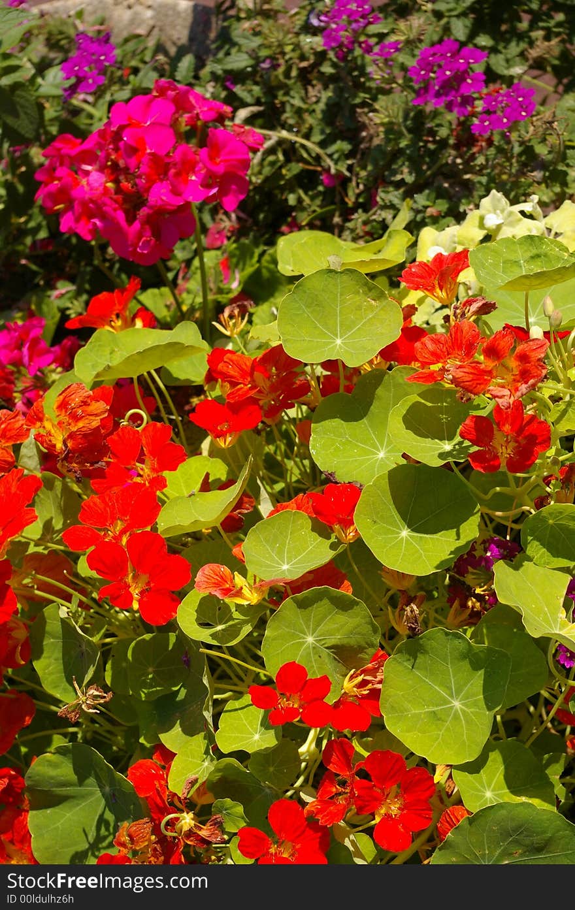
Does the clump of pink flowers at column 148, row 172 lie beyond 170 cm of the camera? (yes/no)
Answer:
No
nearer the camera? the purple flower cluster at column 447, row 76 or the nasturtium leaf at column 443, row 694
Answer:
nasturtium leaf
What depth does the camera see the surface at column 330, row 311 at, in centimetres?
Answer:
64.6
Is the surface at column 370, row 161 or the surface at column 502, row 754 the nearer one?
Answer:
surface at column 502, row 754
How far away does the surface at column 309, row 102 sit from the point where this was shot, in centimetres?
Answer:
91.7
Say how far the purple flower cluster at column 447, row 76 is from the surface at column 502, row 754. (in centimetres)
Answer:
43.7
